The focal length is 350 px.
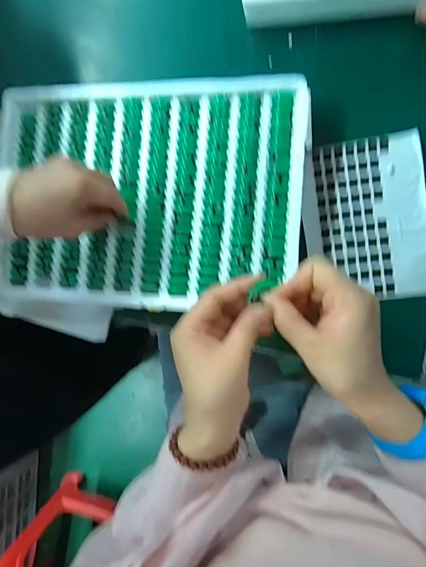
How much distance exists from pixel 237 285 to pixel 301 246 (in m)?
0.126

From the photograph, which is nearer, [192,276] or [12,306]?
[192,276]

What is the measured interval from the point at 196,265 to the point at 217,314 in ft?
0.333

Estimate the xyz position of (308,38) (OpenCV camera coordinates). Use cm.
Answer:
(11.0, -28.4, 41.0)

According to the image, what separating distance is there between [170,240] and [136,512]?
272 millimetres

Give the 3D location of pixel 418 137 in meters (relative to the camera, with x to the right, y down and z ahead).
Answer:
(0.218, -0.155, 0.376)

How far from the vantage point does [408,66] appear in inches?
15.48

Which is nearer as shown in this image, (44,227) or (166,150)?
(44,227)

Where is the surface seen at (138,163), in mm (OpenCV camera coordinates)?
(-88, -140, 409)

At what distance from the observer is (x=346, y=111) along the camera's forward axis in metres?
0.408

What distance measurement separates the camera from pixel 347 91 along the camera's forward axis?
0.408m

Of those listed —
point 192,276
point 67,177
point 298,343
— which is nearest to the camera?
point 298,343

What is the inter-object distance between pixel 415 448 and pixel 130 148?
16.01 inches

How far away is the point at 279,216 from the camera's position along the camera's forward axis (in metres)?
0.380

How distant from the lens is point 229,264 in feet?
1.268

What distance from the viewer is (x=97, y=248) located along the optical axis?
1.356 feet

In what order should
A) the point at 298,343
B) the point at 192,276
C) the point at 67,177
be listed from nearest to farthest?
the point at 298,343 → the point at 67,177 → the point at 192,276

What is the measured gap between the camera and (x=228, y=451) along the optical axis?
301mm

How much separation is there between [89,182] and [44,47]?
31.8cm

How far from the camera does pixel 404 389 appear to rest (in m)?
0.301

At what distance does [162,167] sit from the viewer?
404mm

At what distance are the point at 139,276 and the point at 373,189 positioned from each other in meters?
0.280

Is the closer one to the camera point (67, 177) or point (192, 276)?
point (67, 177)
